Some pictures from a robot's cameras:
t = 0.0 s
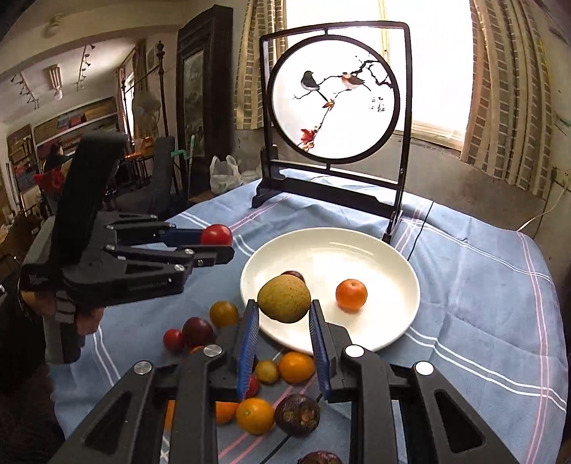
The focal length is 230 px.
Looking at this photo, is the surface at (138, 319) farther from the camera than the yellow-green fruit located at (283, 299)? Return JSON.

{"answer": true}

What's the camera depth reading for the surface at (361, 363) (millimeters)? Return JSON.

{"answer_mm": 68}

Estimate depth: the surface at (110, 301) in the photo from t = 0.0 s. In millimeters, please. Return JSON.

{"answer_mm": 104}

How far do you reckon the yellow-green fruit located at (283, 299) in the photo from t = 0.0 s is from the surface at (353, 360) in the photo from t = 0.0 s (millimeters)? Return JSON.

{"answer_mm": 50}

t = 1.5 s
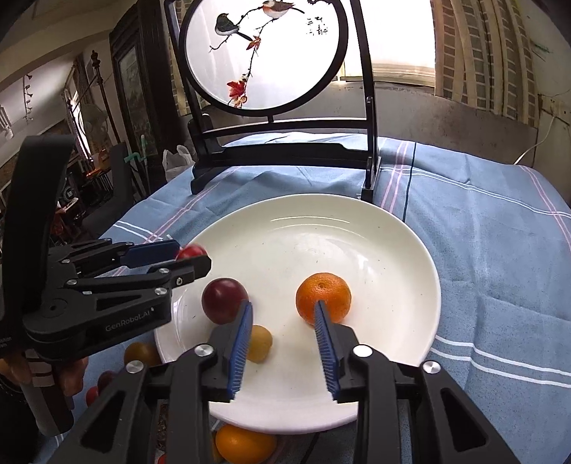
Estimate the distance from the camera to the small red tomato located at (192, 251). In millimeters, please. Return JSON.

{"answer_mm": 177}

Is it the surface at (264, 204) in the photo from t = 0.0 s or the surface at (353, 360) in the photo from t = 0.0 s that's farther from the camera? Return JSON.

{"answer": "surface at (264, 204) in the photo from t = 0.0 s"}

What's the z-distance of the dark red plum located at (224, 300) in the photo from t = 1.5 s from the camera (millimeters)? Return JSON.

{"answer_mm": 176}

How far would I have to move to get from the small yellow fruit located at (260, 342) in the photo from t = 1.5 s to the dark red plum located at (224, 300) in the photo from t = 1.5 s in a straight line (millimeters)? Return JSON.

{"answer_mm": 45}

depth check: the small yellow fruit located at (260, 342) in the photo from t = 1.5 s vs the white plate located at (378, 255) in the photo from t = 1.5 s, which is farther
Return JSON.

{"answer": "white plate"}

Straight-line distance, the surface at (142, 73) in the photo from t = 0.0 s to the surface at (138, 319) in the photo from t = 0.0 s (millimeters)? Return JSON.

{"answer_mm": 3274}

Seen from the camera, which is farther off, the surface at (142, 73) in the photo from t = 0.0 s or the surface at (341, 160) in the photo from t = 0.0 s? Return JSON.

{"answer": "surface at (142, 73) in the photo from t = 0.0 s"}

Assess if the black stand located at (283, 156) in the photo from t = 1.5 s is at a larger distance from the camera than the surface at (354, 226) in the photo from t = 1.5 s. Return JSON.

{"answer": true}

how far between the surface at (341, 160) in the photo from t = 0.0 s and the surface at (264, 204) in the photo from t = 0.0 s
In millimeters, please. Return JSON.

{"answer_mm": 231}

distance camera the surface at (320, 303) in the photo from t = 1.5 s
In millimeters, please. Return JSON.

{"answer_mm": 113}

